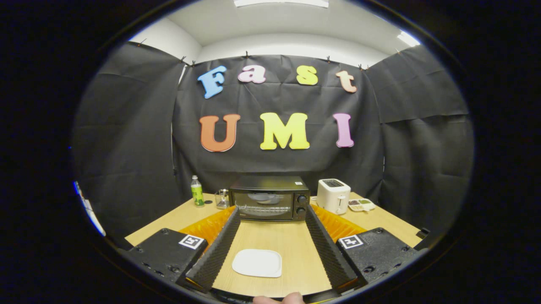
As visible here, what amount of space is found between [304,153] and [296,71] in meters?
0.88

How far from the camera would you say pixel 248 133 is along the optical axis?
97.6 cm

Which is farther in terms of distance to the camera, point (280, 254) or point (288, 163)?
point (288, 163)

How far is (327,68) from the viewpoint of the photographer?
1.01 meters

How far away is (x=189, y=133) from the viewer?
91.4 centimetres

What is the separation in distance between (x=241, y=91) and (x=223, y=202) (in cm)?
95.7

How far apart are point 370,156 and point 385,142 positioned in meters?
0.22

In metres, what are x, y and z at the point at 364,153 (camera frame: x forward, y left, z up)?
(0.980, -0.753, 0.045)

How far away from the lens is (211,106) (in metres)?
0.96

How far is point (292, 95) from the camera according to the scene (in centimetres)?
102.3

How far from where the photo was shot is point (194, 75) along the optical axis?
92.3 cm

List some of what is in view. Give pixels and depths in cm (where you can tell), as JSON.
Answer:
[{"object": "white plate", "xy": [257, 263]}, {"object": "closed toaster oven", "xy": [269, 198], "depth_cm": 50.4}, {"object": "wooden table", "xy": [382, 219], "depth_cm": 43.3}]

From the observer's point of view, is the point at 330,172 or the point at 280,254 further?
the point at 330,172

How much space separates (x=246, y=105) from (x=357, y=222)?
3.694ft

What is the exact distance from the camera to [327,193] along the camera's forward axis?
0.59 meters

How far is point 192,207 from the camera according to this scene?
0.66m

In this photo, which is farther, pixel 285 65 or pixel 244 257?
pixel 285 65

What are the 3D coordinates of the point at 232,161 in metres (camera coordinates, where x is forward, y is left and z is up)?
(0.939, 0.294, -0.027)
